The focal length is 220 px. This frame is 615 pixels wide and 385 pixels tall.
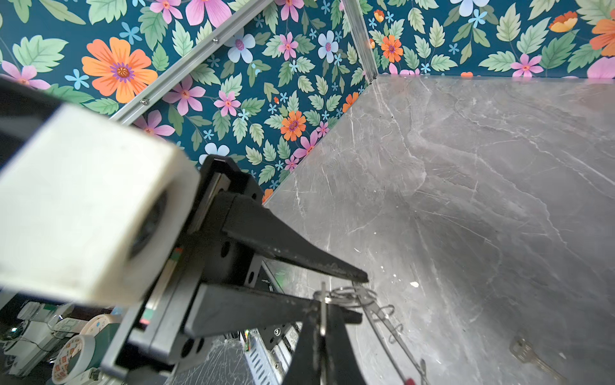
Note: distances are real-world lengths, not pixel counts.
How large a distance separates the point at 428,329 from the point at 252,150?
2.046 feet

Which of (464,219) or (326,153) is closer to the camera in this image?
(464,219)

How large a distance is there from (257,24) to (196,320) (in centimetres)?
69.7

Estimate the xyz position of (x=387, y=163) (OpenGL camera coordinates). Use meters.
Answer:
(0.168, 0.053, -0.558)

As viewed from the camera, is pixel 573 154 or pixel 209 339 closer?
pixel 209 339

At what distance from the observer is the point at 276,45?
63.9cm

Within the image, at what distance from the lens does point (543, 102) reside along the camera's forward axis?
45.2 centimetres

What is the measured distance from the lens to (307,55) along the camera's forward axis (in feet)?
2.312

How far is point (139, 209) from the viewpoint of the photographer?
0.050 metres

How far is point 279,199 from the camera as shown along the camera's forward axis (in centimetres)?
68.0

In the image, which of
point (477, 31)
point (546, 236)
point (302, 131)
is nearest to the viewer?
point (546, 236)

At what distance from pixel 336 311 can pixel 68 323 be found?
0.991 metres

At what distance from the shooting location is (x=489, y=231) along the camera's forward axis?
0.369 m

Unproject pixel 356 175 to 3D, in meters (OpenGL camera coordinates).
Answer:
(0.093, 0.025, -0.585)

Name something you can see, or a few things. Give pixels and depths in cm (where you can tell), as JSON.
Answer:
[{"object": "dangling keyring", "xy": [366, 297]}, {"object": "table", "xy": [466, 167], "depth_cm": 45.1}]

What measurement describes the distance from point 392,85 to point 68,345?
1.147 metres

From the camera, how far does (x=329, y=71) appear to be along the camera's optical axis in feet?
2.529

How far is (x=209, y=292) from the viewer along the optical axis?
0.307 feet
